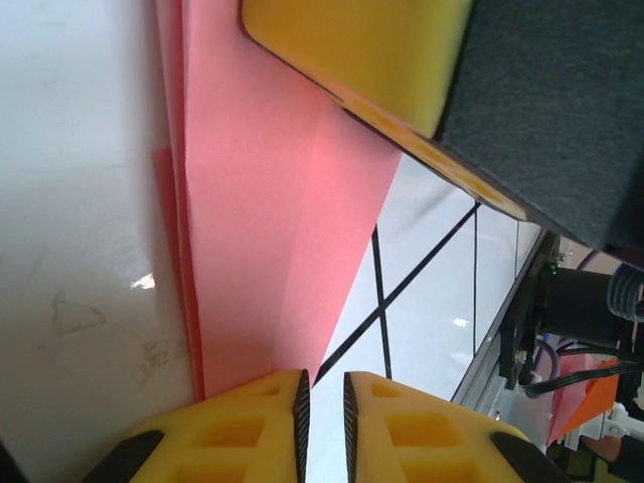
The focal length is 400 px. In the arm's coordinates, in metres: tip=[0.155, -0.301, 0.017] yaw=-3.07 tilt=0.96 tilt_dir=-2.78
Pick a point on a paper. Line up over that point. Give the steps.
Paper: pixel (283, 181)
Spot straight below the gripper: (288, 373)
Offset right in the image ≈ -0.002 m
Offset up in the image ≈ 0.048 m
Image right, in the arm's axes = (cos(yaw), sin(yaw)) = (cos(-3.07), sin(-3.07)) = (-0.997, -0.072)
Image up, in the arm's axes = (-sin(yaw), cos(yaw)) = (0.072, -0.997)
Move = offset right × image right + offset up × image up = -0.002 × (-0.997, -0.072) + 0.048 × (0.072, -0.997) = (0.005, -0.048) m
Goal = tip + move = (0.155, -0.301) + (0.005, -0.048) = (0.160, -0.349) m
Length of the move = √(0.005² + (-0.048)²) = 0.048 m
Lined up before the move (within 0.02 m)? 0.048 ≥ 0.02, so no
